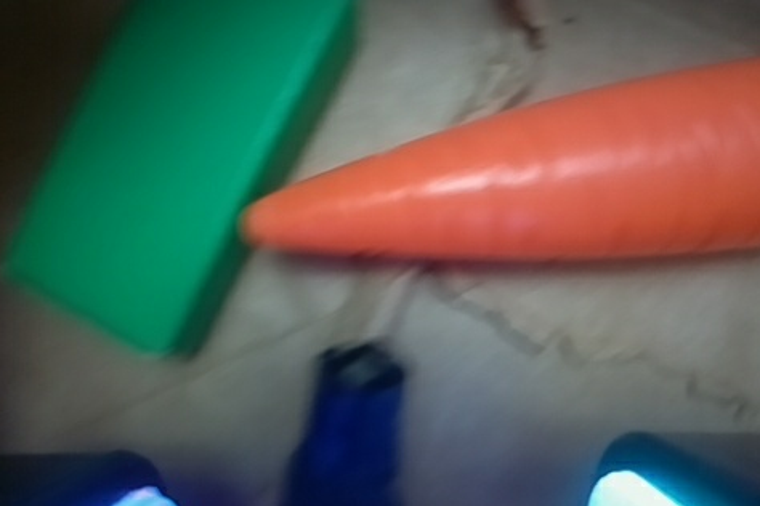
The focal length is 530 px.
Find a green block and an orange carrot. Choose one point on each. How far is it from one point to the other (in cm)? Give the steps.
Green block: at (185, 128), depth: about 7.5 cm
Orange carrot: at (594, 159), depth: about 6.5 cm
Offset in the image plane: about 5.5 cm
Depth offset = 7.5 - 6.5 = 1.0 cm
Distance = sqrt(offset in the image plane^2 + depth offset^2) = sqrt(5.5^2 + 1.0^2) = 5.6 cm
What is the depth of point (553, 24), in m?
0.088
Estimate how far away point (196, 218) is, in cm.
7.6
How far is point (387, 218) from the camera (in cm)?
7.0
